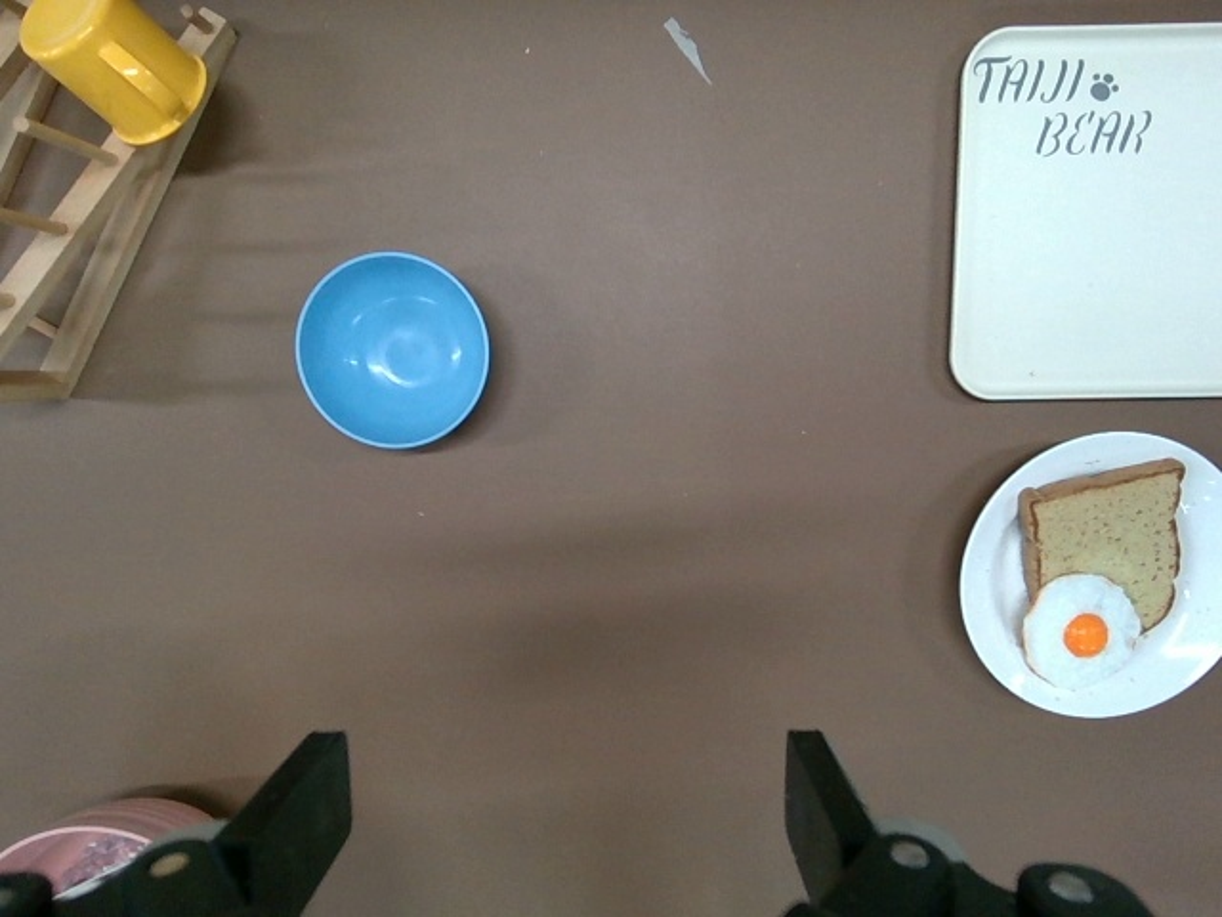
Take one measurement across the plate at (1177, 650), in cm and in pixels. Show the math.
Real span: about 22.0 cm
Endpoints: (1091, 436), (1091, 717)
Span in pixels = 717 - 436 = 281 px
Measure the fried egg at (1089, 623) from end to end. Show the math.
Real span: about 8.4 cm
Endpoints: (1027, 655), (1131, 603)
Span in pixels = sqrt((1131 - 1027)^2 + (655 - 603)^2) = 116 px
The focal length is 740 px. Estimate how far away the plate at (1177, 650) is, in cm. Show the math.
Distance = focal length * real span / span in pixels = 740 * 22.0 / 281 = 57.9 cm
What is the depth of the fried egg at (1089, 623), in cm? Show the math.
Distance = focal length * real span / span in pixels = 740 * 8.4 / 116 = 53.6 cm
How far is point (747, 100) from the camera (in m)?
0.54
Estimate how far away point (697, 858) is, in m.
0.61
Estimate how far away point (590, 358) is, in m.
0.56
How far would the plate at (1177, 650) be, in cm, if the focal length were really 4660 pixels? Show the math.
Distance = focal length * real span / span in pixels = 4660 * 22.0 / 281 = 364.8 cm
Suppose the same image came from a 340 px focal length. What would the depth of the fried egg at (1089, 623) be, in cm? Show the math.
Distance = focal length * real span / span in pixels = 340 * 8.4 / 116 = 24.6 cm
